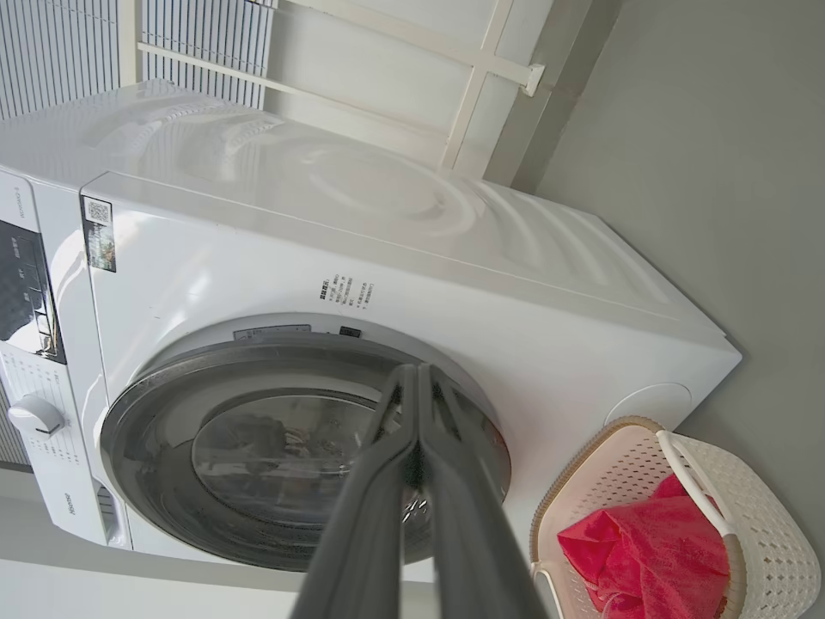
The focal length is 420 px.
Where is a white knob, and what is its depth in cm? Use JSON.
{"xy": [35, 417], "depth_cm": 44.5}
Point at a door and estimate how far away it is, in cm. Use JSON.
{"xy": [148, 481], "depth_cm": 48.3}
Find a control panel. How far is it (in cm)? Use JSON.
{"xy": [9, 275], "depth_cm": 36.7}
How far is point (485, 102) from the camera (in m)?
1.098
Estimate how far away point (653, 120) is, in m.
0.708
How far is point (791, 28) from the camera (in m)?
0.481
